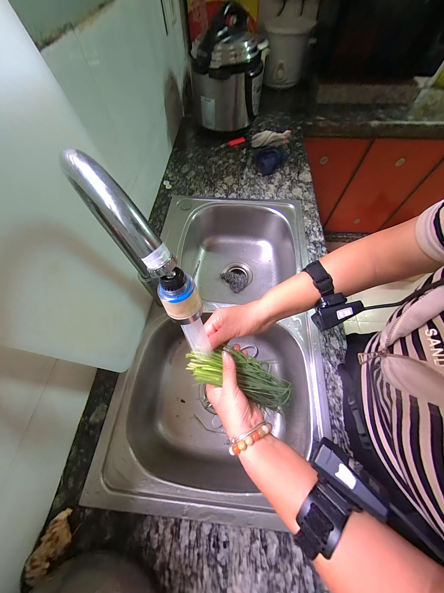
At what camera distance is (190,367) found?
0.987 feet

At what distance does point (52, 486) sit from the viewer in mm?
333

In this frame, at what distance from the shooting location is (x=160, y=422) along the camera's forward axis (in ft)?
1.55

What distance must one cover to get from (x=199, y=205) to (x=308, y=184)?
0.38m

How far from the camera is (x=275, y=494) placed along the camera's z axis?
0.729 ft

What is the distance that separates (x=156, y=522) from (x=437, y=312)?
1.557ft

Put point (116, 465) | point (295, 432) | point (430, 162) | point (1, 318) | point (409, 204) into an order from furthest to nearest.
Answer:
point (409, 204) > point (430, 162) > point (295, 432) > point (116, 465) > point (1, 318)

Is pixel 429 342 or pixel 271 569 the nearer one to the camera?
pixel 429 342

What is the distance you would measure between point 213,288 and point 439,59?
1.23 meters

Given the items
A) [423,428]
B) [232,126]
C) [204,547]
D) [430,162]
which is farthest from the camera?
[430,162]

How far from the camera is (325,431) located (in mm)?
362

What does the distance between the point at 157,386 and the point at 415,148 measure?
4.934 feet

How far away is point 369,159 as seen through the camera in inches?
39.11

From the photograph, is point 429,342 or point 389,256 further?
point 389,256

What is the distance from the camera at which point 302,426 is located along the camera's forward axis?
39.3cm

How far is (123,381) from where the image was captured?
1.338 ft

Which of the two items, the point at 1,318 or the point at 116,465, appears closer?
the point at 1,318

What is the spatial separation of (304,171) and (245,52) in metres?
0.38

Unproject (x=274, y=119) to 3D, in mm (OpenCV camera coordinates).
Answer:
(234, -793, 878)

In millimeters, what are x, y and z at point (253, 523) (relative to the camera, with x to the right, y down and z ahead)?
(49, 354, 306)

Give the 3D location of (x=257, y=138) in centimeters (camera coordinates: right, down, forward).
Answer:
(13.6, -60.2, 74.6)

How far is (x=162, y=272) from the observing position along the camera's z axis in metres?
0.17

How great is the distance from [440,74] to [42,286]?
1702 mm
